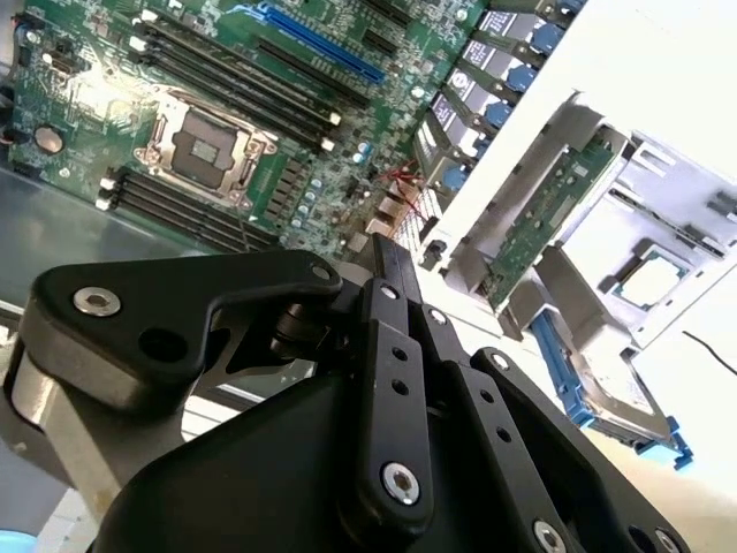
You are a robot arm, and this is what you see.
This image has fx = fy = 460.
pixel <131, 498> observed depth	52 millimetres
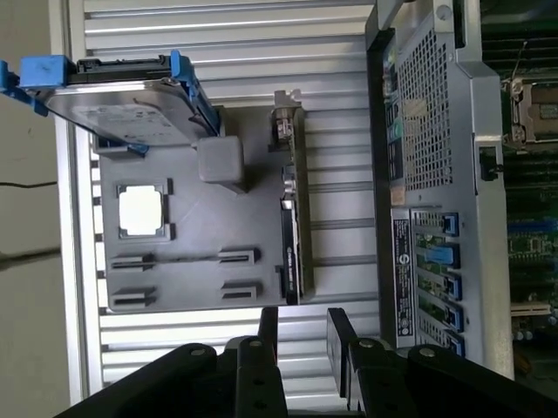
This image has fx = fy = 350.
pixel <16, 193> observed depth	1180 millimetres
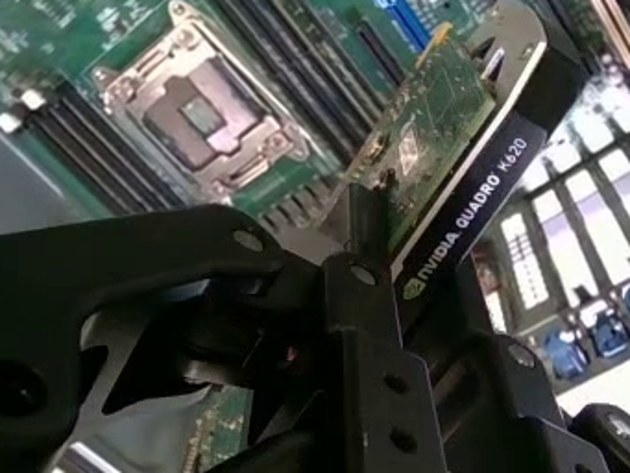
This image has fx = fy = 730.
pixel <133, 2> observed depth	369 millimetres
